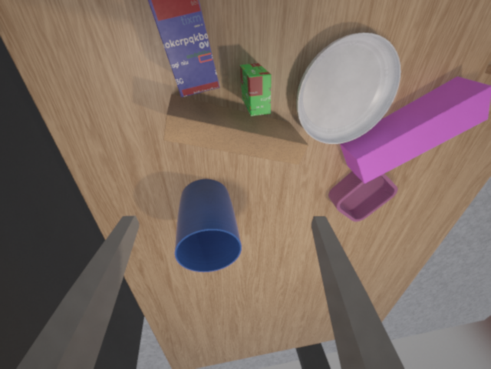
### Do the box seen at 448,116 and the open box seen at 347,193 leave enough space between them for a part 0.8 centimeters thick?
yes

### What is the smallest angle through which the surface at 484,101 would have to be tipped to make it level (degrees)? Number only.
0

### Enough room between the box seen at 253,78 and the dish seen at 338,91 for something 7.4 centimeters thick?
no

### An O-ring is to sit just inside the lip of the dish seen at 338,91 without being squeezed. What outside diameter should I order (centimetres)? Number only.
13.5

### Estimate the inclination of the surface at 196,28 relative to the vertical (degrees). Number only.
90

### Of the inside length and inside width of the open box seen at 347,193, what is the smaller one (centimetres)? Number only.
7.4

